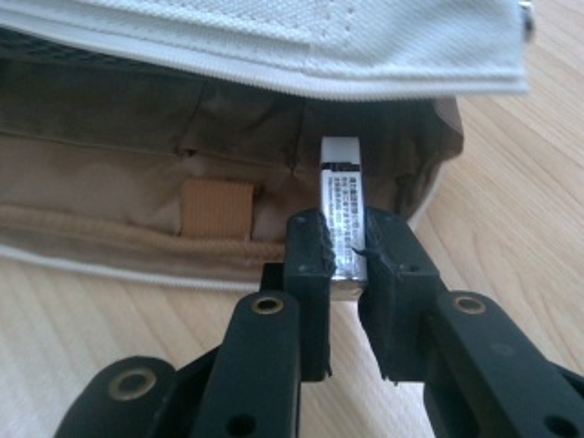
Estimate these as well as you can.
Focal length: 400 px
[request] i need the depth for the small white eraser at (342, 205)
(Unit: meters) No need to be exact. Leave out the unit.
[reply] 0.10
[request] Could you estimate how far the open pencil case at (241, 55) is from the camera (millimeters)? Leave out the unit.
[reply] 88
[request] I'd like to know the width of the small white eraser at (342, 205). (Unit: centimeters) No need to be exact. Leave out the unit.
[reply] 1
